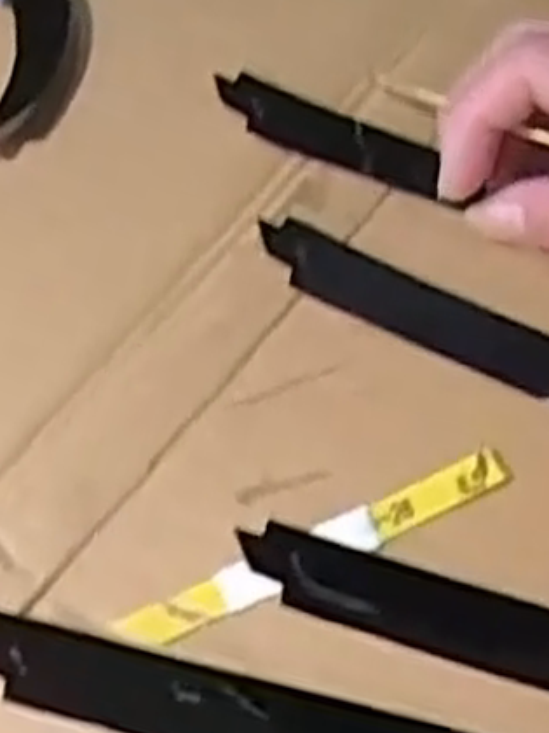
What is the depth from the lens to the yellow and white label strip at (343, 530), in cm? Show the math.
Opposite edges: (121, 639), (505, 461)
Physical size across the line of sight ≈ 9.9 cm
Size in the image = sqrt((505 - 121)^2 + (639 - 461)^2) = 423 px
Focal length ≈ 1300 px
Depth = focal length * physical size / size in the image = 1300 * 9.9 / 423 = 30.4 cm
